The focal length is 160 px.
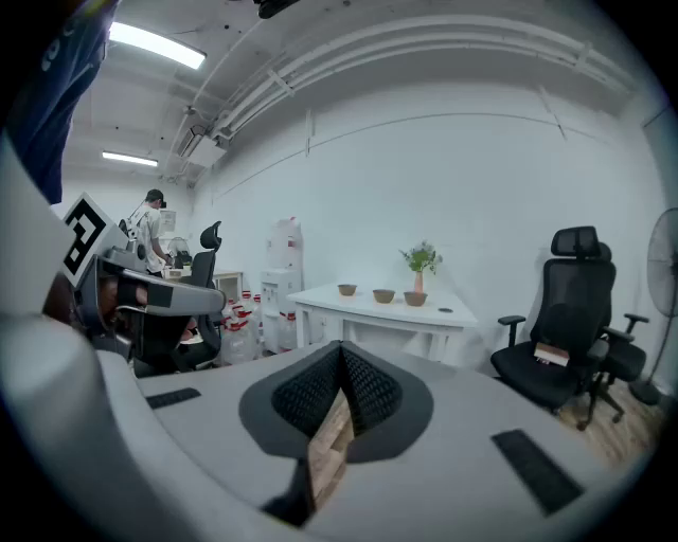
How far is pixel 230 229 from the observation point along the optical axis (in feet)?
7.723

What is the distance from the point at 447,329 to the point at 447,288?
58.8 centimetres

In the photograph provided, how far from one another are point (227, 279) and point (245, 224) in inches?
37.09

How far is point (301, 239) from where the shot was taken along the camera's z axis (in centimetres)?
159.0

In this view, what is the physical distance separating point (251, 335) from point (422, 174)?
1.793 metres

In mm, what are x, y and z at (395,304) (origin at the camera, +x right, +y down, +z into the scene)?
(263, 187, 734)

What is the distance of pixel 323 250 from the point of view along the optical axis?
146.5 centimetres

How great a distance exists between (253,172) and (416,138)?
2.205 m

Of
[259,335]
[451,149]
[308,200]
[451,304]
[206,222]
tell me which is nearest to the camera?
[451,304]

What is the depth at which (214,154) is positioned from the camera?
2.222 meters

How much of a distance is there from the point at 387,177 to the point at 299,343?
53.12 inches

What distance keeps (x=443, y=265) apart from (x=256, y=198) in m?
2.299

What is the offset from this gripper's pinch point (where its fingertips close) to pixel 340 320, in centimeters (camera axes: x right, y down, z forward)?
(0.4, 43.7, 127.7)

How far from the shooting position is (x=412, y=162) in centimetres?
105.4

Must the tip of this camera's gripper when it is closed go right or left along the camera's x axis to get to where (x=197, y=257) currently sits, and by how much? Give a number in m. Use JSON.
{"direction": "left", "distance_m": 0.965}

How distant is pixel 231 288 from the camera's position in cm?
221.8

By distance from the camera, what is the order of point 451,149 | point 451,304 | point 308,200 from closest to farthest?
point 451,304 → point 451,149 → point 308,200

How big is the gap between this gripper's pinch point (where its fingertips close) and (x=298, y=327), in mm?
858

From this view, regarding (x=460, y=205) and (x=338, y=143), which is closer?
(x=460, y=205)

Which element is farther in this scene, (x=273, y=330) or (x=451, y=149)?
(x=273, y=330)

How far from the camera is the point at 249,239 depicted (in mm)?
2051

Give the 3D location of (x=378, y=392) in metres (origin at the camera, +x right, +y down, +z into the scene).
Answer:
(0.019, 0.065, 0.068)

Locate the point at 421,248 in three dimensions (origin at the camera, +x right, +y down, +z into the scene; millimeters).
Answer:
(451, -97, 842)

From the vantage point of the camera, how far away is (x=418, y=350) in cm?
108.9

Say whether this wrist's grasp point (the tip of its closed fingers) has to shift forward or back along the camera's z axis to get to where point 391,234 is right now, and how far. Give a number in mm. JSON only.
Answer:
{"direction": "forward", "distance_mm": 1062}

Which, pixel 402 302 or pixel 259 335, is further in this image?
pixel 259 335

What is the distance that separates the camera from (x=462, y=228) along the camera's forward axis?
92.6 centimetres
